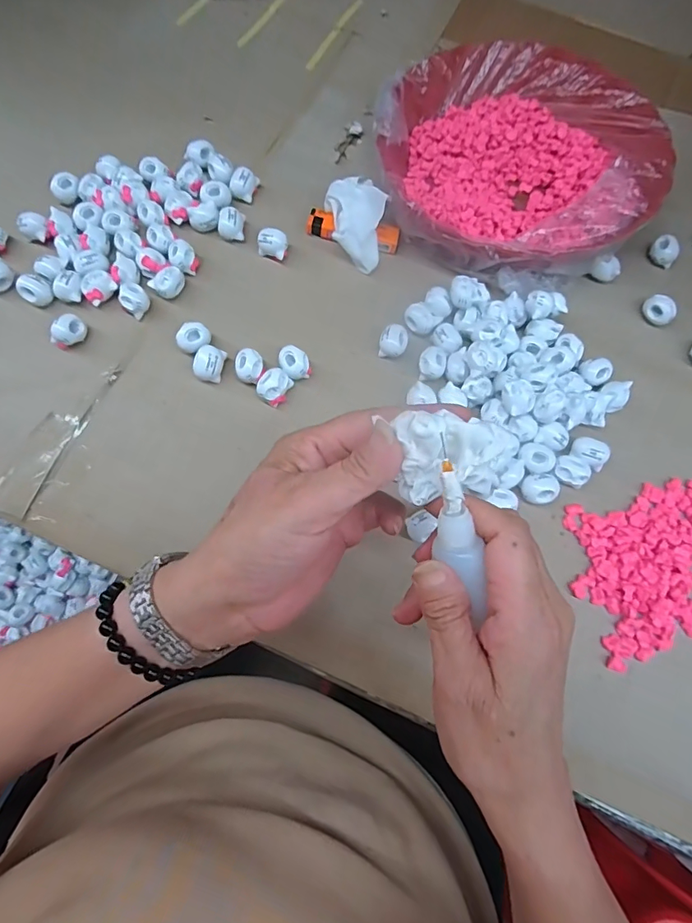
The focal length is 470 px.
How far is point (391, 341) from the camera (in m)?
0.362
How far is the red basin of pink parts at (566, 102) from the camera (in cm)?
41.7
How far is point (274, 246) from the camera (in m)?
0.385
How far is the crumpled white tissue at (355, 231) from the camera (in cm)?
40.2
